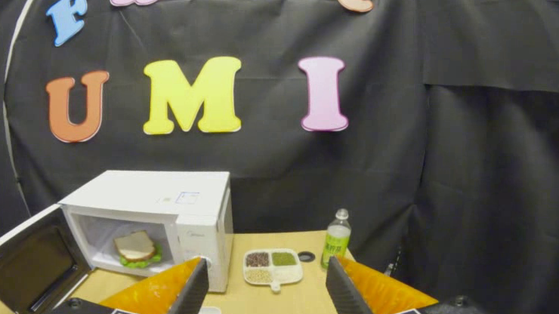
How distant is point (x=168, y=56) from point (x=91, y=118)?
1) 12.9 centimeters 2) 40.1 centimeters 3) 18.8 centimeters 4) 27.5 centimeters
Answer:
2) 40.1 centimeters
Identify whichever of point (x=84, y=295) and point (x=393, y=232) lies farther from the camera.
1) point (x=84, y=295) 2) point (x=393, y=232)
Answer:
2) point (x=393, y=232)
Point (x=416, y=37) is it farther from camera than point (x=103, y=50)?
1) Yes 2) No
Answer:
1) Yes
From point (x=264, y=188), how far is point (x=103, y=50)?
1) 89.3 centimeters 2) 48.5 centimeters
Answer:
1) 89.3 centimeters
Along the viewing direction, how far away is point (x=264, y=188)?
1) 89.9 centimeters 2) 50.7 centimeters
Answer:
1) 89.9 centimeters
